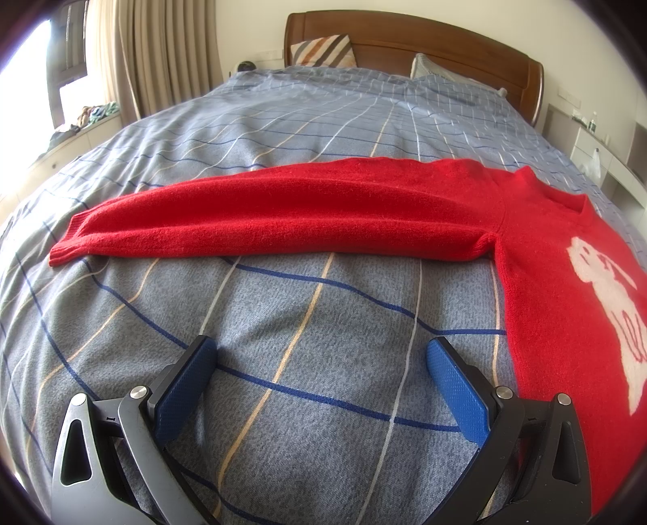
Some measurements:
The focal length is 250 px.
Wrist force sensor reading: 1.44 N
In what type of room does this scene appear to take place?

A bedroom

From this vantage point, how far off is pixel (387,266)? (in centimetres) Format: JSON

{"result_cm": 11.8}

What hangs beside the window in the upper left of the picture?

A beige curtain

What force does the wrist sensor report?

1.44 N

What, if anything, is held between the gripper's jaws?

The gripper is not holding anything, as its jaws are open and empty.

